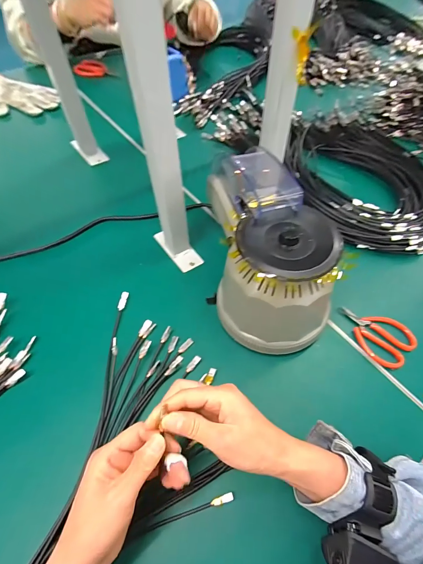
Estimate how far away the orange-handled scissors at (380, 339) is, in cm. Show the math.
Edge pixels: (340, 308), (404, 357)
Actual size across the view ≈ 11.7 cm
Apparent size = √((404 - 340)² + (357 - 308)²) = 81 px
Focal length ≈ 290 px
Depth = focal length × actual size / apparent size = 290 × 11.7 / 81 = 41.9 cm
